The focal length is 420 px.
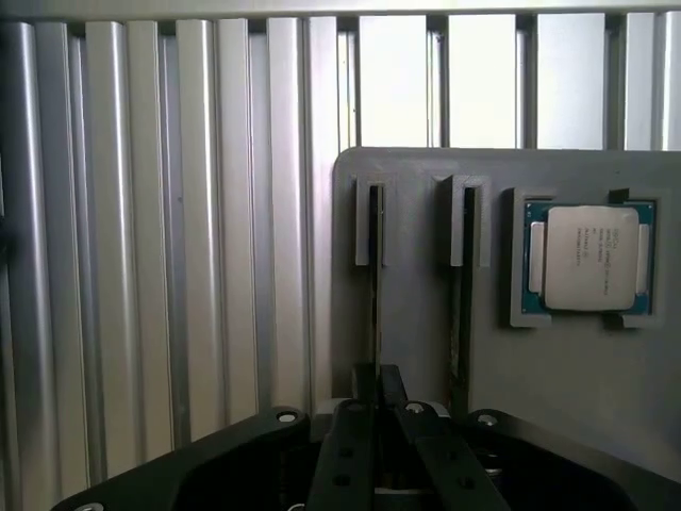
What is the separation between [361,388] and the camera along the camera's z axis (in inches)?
5.08

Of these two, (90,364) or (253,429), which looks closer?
(253,429)

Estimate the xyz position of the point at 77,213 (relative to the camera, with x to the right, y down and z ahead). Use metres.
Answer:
(-0.119, -0.021, 0.189)

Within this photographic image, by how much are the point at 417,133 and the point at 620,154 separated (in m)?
0.09

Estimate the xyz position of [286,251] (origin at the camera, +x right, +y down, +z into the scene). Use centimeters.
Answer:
(-2.4, -0.4, 18.8)

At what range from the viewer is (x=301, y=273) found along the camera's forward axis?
0.19 meters

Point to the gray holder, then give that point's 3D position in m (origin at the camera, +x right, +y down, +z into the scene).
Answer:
(417,309), at (0.034, 0.021, 0.182)

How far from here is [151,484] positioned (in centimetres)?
7.5

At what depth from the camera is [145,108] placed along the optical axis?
186 mm

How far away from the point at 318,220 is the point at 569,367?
0.13 m

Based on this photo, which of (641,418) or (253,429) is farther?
(641,418)

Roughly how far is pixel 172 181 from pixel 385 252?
0.10 metres

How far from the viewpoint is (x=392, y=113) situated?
0.609 ft

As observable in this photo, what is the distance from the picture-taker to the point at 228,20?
0.18m

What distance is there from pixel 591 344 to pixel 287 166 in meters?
0.15

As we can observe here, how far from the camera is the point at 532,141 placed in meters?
0.19

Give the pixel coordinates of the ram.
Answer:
[375, 279]

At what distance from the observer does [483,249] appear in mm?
160
